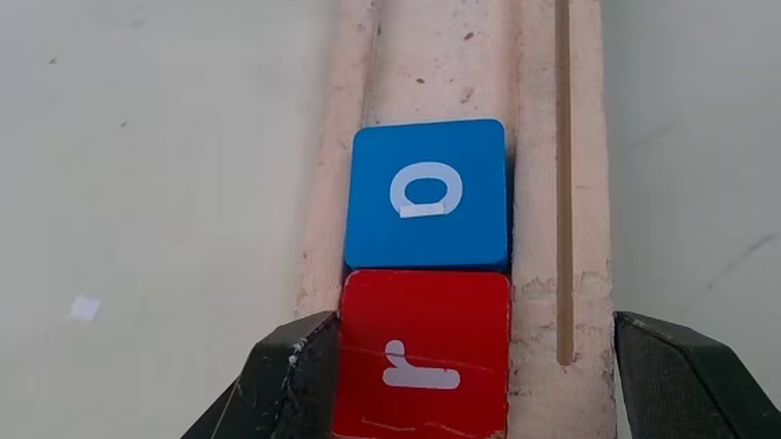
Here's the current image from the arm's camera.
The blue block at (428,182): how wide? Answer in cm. 3 cm.
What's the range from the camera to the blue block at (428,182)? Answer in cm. 11 cm.
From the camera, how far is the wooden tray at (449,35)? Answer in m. 0.13 m.
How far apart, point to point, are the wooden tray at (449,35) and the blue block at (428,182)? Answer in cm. 4 cm.
